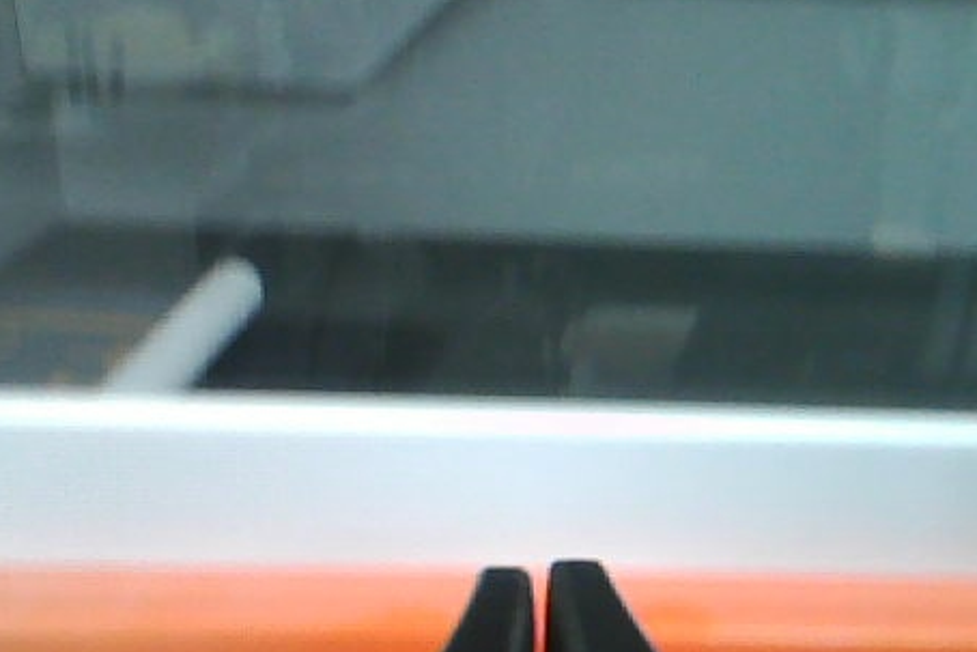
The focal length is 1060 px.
the orange bar located at (1, 648) lateral position vs fingertips - 4.0 inches to the left
the orange bar located at (1, 648) offset from the gripper tips along pointing direction - 2.9 inches
